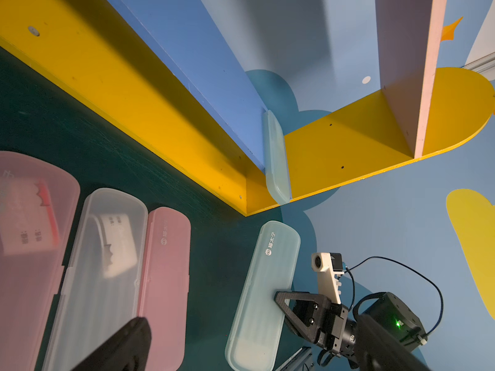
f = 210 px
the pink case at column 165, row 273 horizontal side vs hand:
left
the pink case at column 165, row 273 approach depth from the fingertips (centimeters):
17
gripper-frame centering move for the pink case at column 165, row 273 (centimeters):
left by 13, down by 14
